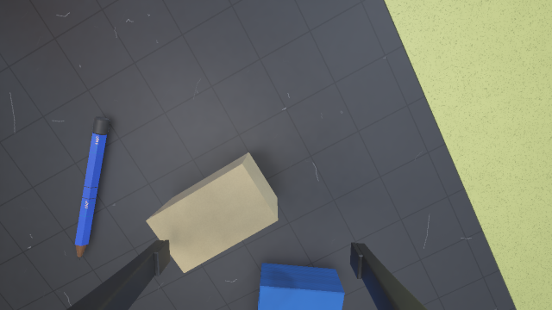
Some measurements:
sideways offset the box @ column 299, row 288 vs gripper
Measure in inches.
About 1.0in to the right.

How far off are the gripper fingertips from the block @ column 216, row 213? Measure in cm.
Roughly 3.6cm.

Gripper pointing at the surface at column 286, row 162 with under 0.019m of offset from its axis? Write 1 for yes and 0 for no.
0

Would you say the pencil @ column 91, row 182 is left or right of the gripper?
Should be left.

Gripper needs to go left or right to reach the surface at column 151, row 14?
From what I can see, left.

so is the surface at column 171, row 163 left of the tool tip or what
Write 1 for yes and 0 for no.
1

